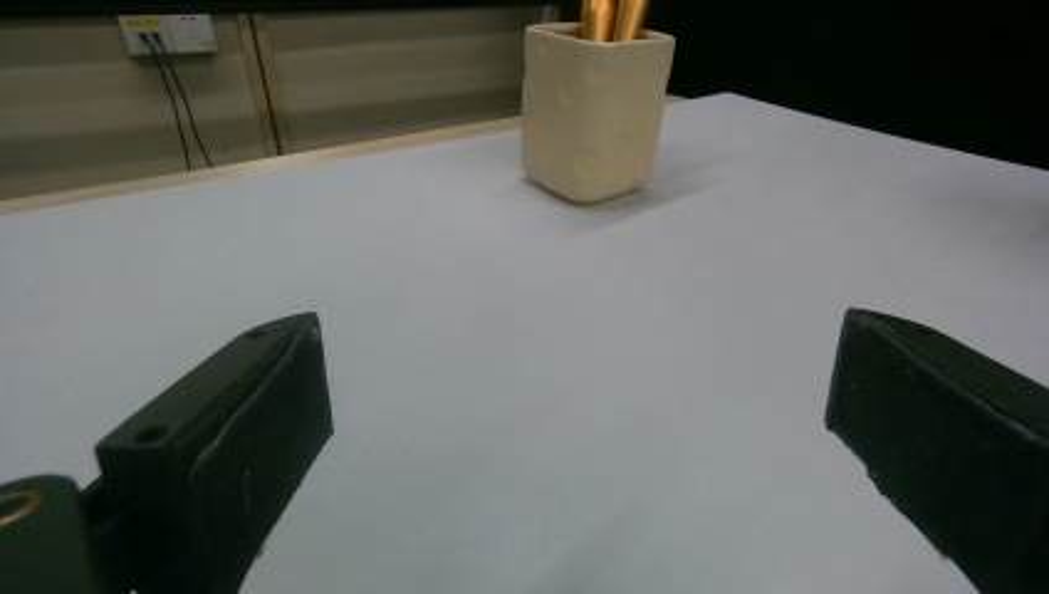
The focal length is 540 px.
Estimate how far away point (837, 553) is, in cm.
17.2
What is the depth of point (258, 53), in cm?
131.0
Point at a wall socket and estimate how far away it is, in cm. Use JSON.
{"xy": [184, 30], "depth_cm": 117.6}
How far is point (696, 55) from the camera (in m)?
1.20
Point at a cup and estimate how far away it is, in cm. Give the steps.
Location: (595, 80)
Opposite edges: (583, 202), (599, 42)
Size in pixels = sqrt((599 - 583)^2 + (202 - 42)^2) = 161 px
Physical size: about 10.3 cm
Depth = focal length * physical size / size in pixels = 540 * 10.3 / 161 = 34.5 cm
